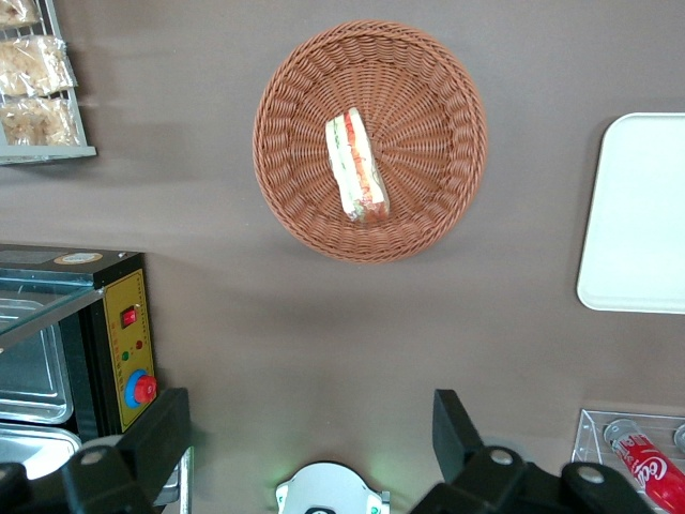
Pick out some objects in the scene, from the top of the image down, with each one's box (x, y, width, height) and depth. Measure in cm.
gray wire rack: [0, 0, 96, 165], 55.5 cm
brown wicker basket: [253, 20, 234, 242], 54.3 cm
wrapped bread: [0, 35, 75, 61], 55.1 cm
wrapped bread: [0, 99, 82, 47], 56.1 cm
wrapped bread: [325, 107, 65, 116], 48.3 cm
white tray: [577, 114, 108, 200], 57.2 cm
metal tray: [0, 298, 73, 126], 61.9 cm
gray wire rack: [572, 409, 113, 104], 66.0 cm
red soda bottle: [604, 419, 81, 95], 53.5 cm
metal tray: [0, 423, 81, 57], 62.6 cm

